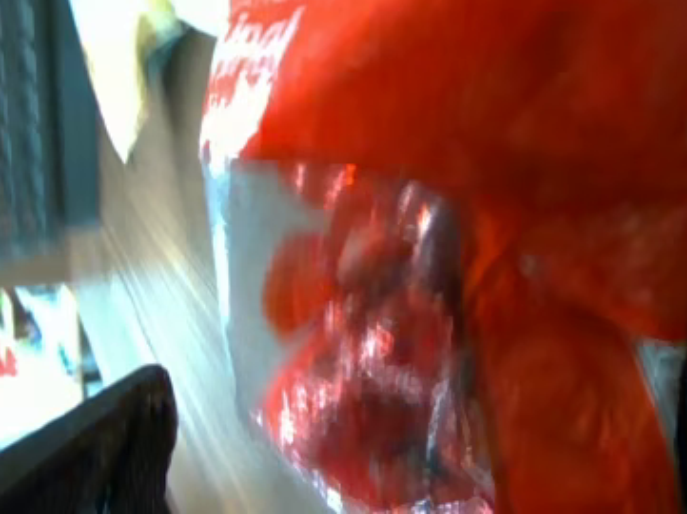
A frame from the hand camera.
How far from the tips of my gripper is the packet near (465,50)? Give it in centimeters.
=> 5.3
